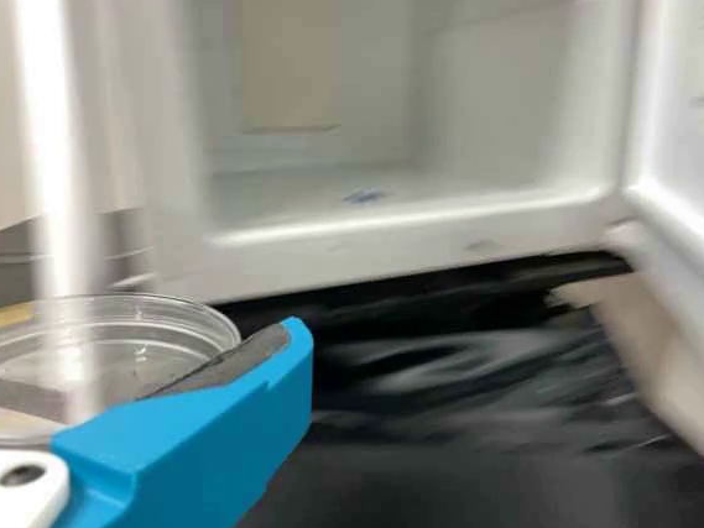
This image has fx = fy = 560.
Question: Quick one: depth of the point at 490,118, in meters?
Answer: 0.464 meters

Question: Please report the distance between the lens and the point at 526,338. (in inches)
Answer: 14.5 inches

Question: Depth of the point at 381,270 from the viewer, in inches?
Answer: 12.8 inches

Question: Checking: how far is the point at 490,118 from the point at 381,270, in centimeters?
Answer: 20.9 centimeters

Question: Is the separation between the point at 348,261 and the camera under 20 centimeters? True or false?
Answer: false

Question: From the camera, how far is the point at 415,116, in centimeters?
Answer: 56.5 centimeters

